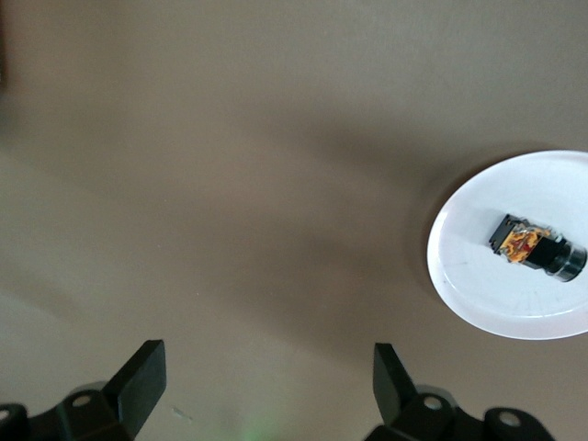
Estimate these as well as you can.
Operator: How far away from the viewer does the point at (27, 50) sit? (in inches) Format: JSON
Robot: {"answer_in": 15}
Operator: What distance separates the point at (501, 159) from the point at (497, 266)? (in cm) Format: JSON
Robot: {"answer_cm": 10}
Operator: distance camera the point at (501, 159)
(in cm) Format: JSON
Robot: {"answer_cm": 31}
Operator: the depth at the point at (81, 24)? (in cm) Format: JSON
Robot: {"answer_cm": 36}
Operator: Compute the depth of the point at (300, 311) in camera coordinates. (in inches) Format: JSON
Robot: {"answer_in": 17}
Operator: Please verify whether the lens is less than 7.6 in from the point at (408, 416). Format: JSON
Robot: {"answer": true}
